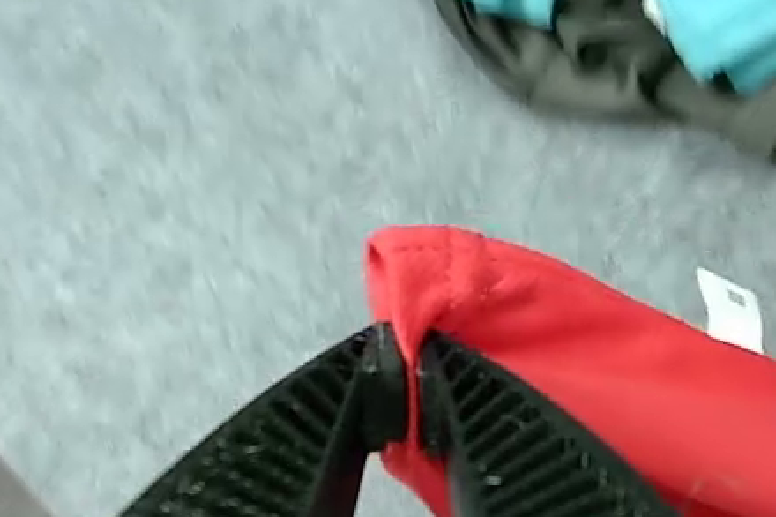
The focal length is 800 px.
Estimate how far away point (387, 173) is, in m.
0.304
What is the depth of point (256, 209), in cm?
31.3
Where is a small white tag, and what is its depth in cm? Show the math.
Pixel: (732, 309)
Edge pixels: (708, 315), (758, 305)
Size in pixels = √((758 − 708)² + (315 − 305)²) = 51 px
Physical size ≈ 1.6 cm
Depth = focal length × physical size / size in pixels = 800 × 1.6 / 51 = 25.1 cm
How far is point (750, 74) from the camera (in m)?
0.272
